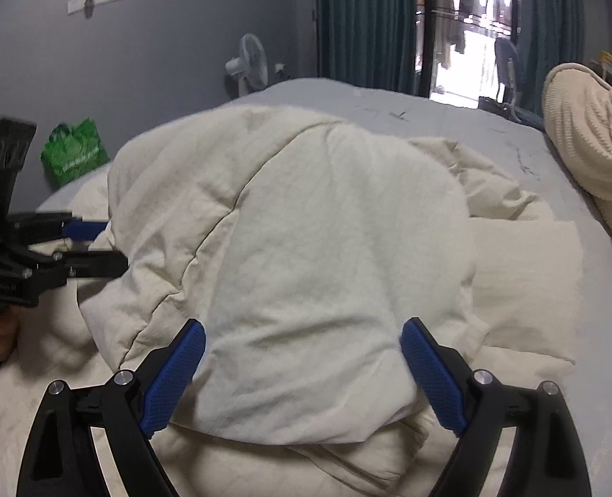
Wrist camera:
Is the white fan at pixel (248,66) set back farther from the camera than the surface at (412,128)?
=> Yes.
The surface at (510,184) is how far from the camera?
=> 189 mm.
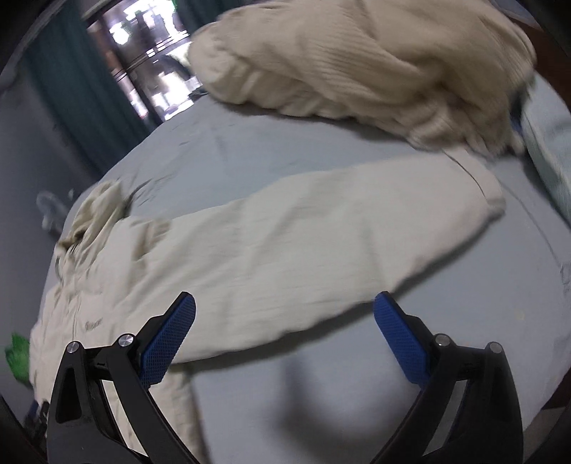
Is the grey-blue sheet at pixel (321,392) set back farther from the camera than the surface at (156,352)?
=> Yes.
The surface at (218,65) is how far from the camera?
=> 451 mm.
